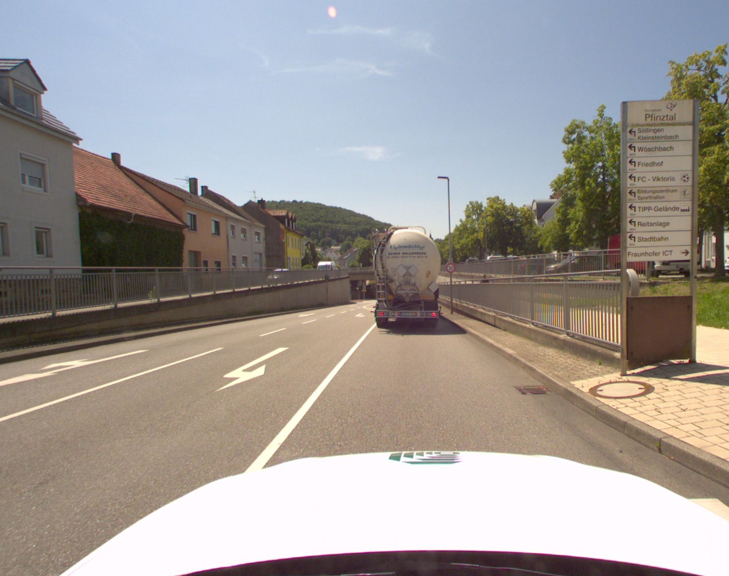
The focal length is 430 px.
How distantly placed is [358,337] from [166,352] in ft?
17.5

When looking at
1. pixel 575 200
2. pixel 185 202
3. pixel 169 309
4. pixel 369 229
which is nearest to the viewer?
pixel 369 229

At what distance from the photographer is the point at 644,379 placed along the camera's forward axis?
5262mm

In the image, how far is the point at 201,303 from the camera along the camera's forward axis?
21097 mm

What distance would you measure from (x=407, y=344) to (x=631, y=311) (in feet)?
22.4

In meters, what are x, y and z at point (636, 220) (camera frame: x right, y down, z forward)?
(3.76, -0.92, 5.57)

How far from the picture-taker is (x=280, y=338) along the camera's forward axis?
1426 cm

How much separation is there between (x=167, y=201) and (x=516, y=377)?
108 feet

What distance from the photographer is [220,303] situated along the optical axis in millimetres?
23304

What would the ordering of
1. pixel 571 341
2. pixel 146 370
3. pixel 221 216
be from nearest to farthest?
pixel 571 341 < pixel 146 370 < pixel 221 216

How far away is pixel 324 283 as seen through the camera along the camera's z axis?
52.1 m

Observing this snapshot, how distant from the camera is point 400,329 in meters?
17.1

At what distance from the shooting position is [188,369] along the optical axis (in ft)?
28.9

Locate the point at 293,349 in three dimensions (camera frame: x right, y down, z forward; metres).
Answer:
(-1.72, 1.54, 11.39)

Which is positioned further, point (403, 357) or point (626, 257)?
point (403, 357)

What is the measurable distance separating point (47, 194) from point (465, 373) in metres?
21.6

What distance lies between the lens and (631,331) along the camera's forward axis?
5611mm

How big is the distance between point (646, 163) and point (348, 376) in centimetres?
557

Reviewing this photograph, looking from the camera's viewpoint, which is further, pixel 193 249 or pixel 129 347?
pixel 193 249

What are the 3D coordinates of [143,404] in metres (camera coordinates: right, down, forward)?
(-2.89, 1.54, 6.25)

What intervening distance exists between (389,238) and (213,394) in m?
10.1

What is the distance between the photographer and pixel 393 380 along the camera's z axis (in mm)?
7169

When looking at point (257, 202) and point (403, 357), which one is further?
point (257, 202)
